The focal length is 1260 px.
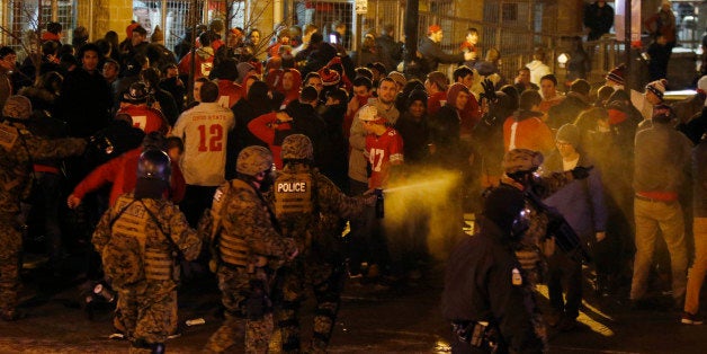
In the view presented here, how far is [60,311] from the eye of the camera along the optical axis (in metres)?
12.2

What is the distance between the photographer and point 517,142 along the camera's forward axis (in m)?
13.0

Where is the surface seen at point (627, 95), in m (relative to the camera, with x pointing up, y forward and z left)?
(0.95, 14.69, -3.20)

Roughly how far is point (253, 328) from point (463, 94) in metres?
6.47

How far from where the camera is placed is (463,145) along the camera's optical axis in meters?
14.2

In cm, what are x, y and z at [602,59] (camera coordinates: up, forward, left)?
(229, 2448, -485)

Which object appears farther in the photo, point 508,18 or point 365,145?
point 508,18

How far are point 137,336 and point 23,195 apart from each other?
3443 mm

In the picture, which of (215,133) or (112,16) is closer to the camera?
(215,133)

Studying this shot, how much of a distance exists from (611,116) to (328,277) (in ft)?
16.6

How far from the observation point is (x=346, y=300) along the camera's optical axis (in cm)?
1287

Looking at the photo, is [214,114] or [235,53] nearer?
[214,114]

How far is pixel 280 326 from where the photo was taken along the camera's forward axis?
32.5ft

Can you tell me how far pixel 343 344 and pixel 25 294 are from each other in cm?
380

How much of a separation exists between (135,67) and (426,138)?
17.9ft

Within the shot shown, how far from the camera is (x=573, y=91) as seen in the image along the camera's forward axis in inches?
589

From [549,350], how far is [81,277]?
5.28 meters

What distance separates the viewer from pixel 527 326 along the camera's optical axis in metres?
7.26

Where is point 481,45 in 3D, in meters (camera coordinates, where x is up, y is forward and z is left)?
(2.53, 24.33, -2.47)

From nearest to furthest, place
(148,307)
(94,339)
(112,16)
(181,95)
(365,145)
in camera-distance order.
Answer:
(148,307)
(94,339)
(365,145)
(181,95)
(112,16)

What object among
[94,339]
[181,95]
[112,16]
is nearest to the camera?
[94,339]

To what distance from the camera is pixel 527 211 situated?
818 centimetres

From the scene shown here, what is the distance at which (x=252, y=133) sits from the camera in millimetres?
13164
